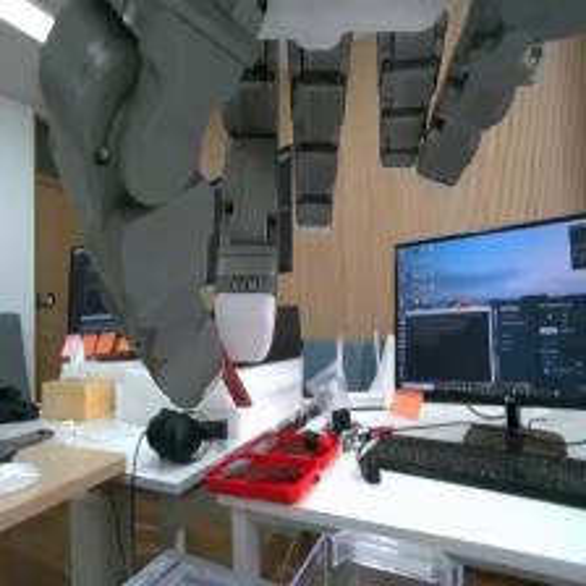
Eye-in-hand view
How far from the camera would you say the surface at (x=234, y=548) is in m? -> It's about 0.705 meters away.
What's the depth of the surface at (x=61, y=385) in this frame in m? -> Maybe 1.324 meters.
Find the depth of the container seen at (x=380, y=555). Answer in m. -> Looks like 0.274 meters.
